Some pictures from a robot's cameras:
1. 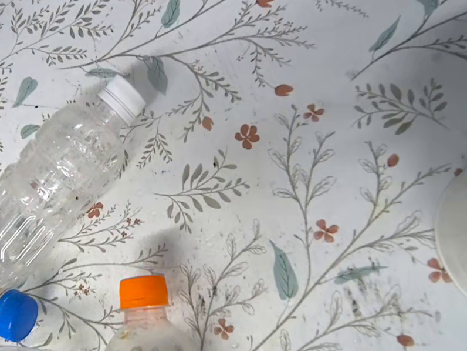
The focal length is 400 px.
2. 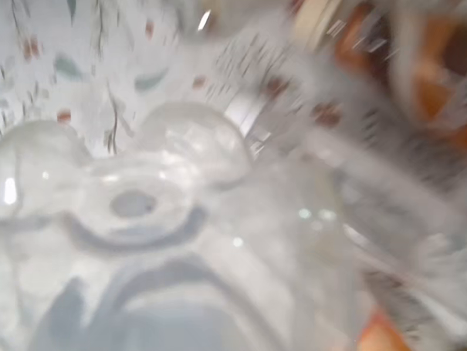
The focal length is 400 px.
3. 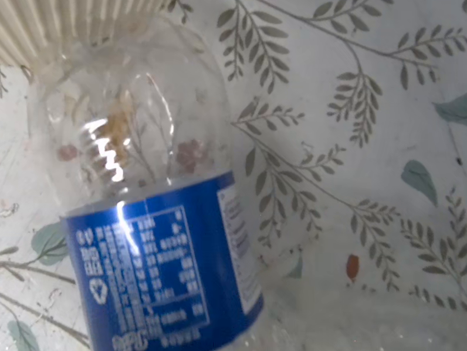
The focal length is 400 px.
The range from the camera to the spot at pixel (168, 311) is 100 millimeters.
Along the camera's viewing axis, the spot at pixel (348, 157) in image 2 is 280 millimeters out.
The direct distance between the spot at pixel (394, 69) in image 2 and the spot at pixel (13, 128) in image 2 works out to 256 millimeters.
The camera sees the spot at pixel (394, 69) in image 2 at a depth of 239 millimeters.
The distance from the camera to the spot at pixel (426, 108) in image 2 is 236 millimeters.
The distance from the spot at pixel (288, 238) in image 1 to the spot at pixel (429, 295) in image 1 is 80 millimeters.
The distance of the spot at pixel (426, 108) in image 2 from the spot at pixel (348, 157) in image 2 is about 56 millimeters.
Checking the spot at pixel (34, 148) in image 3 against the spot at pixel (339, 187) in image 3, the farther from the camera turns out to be the spot at pixel (339, 187) in image 3.
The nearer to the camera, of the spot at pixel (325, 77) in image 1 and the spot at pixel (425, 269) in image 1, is the spot at pixel (425, 269) in image 1.
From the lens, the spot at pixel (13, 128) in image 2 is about 278 millimeters away.
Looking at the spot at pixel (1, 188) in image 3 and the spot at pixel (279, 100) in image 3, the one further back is the spot at pixel (279, 100) in image 3.
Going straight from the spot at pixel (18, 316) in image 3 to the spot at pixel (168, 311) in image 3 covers 79 millimeters.
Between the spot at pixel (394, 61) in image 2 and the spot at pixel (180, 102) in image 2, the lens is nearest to the spot at pixel (394, 61) in image 2.
